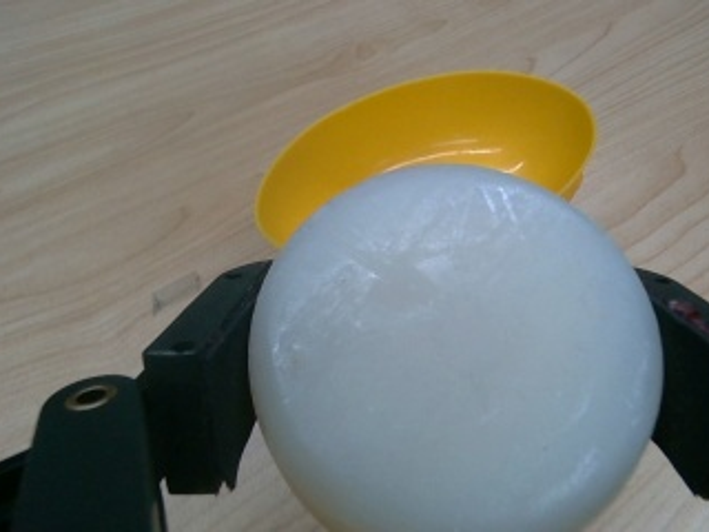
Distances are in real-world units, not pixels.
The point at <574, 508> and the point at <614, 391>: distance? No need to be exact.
~17 millimeters

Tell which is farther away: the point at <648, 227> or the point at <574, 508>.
Farther: the point at <648, 227>

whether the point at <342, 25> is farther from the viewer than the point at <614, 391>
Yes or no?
yes

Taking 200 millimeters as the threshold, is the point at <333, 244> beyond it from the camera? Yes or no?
no

